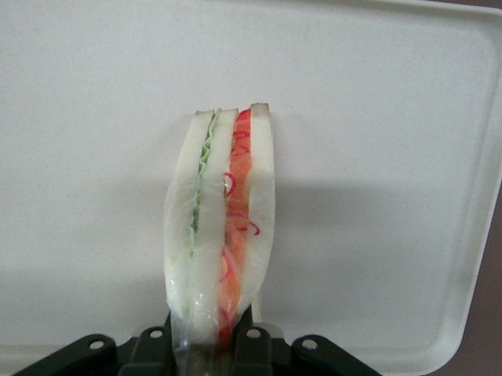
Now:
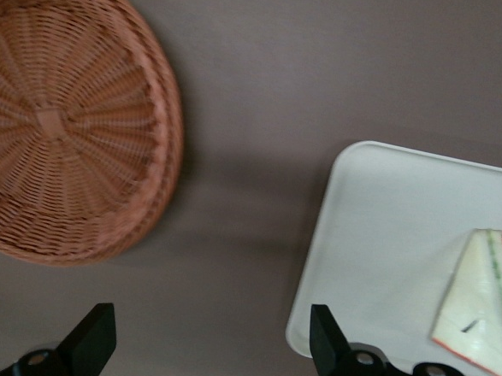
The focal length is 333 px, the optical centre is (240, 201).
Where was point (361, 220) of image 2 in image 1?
[5, 119]
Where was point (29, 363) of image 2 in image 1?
on the gripper
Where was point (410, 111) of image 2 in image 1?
out of view
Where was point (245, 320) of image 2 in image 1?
out of view
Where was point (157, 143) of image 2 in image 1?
out of view
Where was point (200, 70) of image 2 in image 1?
out of view
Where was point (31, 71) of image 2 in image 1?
out of view
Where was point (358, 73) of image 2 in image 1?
out of view
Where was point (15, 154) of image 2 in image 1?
out of view
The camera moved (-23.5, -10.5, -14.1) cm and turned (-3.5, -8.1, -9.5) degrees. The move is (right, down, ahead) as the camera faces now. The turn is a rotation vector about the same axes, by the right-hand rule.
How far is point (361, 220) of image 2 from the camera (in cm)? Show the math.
In image 1: (5, 119)
Lens distortion: small
Corrected for the turn = (5, 119) rotated by (3.5, 8.1, 9.5) degrees = (82, 73)
Parallax in x = 82 − 361 = -279 px
Pixels from centre = 82 − 240 = -158 px
Depth = (focal length × move right − pixels from centre × move ahead) ÷ parallax = (333 × (-23.5) − (-158) × (-14.1)) ÷ (-279) = (-7825.5 − 2227.8) ÷ (-279) = -10053.3 ÷ (-279) = 36.0 cm
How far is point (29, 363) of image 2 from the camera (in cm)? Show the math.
In image 1: it moves with the camera, so can't triangulate
Depth ≈ 10.0 cm
